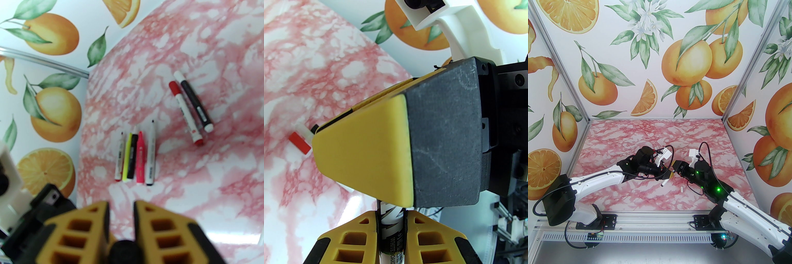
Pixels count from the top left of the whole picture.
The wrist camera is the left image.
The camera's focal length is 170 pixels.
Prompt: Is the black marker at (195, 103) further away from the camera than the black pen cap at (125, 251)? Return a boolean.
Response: true

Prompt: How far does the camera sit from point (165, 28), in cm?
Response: It's about 39.1 centimeters away.

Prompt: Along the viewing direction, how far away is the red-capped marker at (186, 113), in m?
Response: I'd estimate 0.286 meters.

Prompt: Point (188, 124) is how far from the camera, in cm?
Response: Somewhere near 27.7 centimeters.

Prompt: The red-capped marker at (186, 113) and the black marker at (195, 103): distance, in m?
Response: That's roughly 0.024 meters.

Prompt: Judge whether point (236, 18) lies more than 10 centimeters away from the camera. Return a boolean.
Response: true

